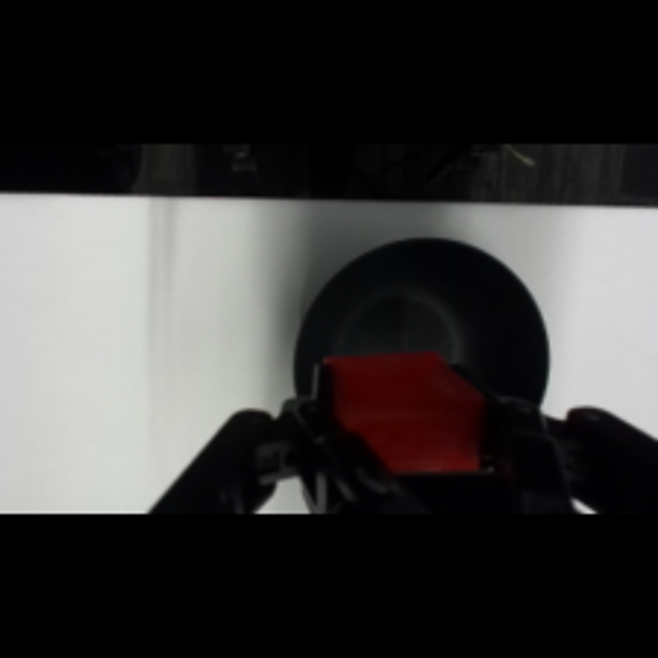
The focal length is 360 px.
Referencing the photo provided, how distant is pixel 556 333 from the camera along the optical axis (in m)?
0.30

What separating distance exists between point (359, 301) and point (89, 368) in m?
0.23

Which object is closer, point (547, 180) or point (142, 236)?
point (142, 236)

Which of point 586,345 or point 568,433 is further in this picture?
point 586,345

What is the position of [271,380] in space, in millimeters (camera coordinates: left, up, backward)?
(49, -40, -299)

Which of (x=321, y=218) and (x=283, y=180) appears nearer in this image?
(x=321, y=218)

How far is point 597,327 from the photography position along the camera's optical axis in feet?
0.99

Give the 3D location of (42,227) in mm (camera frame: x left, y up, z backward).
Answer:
(227, 84, -281)

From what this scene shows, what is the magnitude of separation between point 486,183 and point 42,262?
3.646 feet

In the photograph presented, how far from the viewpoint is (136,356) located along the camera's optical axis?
11.54 inches

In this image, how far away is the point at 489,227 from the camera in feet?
0.95

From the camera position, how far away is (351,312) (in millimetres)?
285

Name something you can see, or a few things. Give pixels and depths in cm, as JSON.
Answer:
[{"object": "red cube", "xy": [403, 412], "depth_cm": 11.8}]

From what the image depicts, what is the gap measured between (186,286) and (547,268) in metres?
0.30

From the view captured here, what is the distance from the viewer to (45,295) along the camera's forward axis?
0.29m

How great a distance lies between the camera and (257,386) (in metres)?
0.30

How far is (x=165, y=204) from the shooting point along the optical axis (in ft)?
0.92

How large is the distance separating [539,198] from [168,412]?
119.2 centimetres
